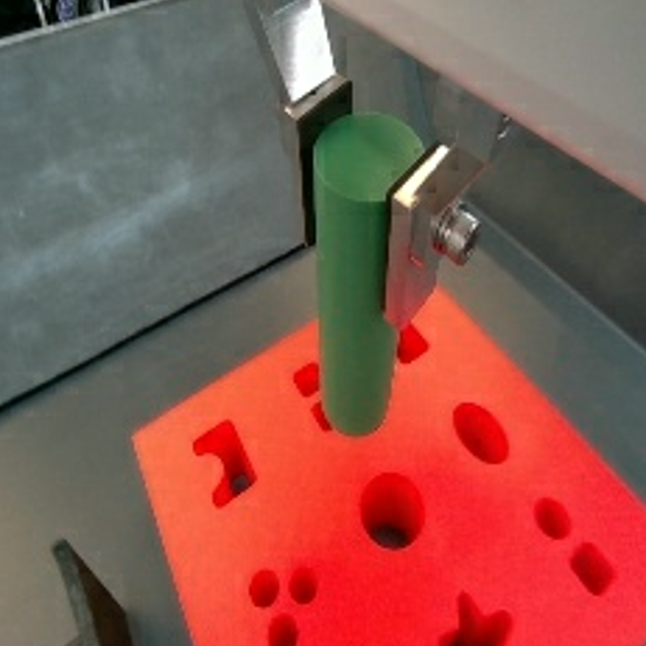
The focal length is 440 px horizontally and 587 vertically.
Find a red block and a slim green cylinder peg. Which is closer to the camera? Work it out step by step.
Red block: pixel (471, 549), depth ≈ 22.8 cm
Slim green cylinder peg: pixel (359, 160), depth ≈ 12.4 cm
Depths: 12.4 < 22.8
Closer: slim green cylinder peg
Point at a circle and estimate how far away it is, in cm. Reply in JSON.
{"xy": [392, 510], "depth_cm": 26.6}
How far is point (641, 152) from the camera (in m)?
0.06
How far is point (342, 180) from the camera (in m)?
0.12
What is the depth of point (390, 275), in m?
0.13
